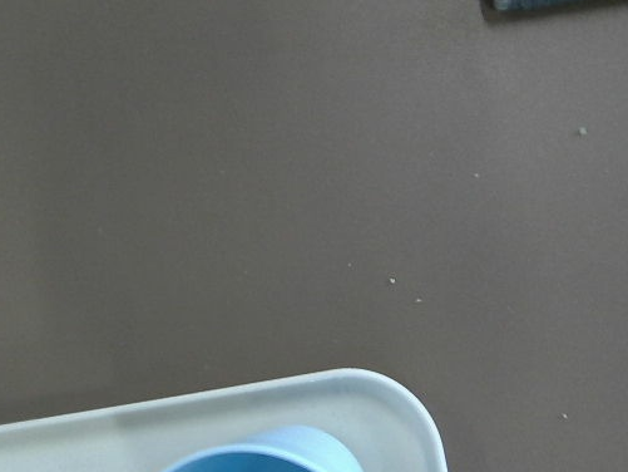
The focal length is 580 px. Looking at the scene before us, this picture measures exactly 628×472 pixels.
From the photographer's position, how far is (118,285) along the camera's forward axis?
0.25m

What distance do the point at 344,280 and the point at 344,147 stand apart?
5.6 centimetres

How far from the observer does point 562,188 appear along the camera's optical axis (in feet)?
0.76

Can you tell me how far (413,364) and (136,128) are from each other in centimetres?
15.5

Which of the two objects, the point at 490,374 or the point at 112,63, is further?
the point at 112,63

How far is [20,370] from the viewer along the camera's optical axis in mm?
247

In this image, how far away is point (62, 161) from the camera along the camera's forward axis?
25.7 cm

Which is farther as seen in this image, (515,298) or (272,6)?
(272,6)

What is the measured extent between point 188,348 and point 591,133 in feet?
0.61

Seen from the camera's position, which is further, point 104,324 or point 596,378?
point 104,324

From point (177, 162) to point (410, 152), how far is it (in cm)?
9.9

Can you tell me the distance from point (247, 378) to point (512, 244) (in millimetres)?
119

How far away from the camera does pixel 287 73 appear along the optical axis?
0.25 meters

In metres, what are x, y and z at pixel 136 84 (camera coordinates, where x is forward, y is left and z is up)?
(0.258, 0.079, 0.067)

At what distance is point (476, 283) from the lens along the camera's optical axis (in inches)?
9.08

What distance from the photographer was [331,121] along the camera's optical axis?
0.25m

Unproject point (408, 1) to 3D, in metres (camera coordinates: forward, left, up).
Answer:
(0.249, -0.040, 0.098)

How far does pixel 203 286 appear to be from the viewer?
0.796 feet

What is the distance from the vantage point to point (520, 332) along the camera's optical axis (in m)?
0.23

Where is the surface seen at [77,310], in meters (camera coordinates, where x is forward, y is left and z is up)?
(0.248, 0.102, -0.032)

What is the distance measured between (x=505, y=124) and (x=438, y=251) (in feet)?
0.19
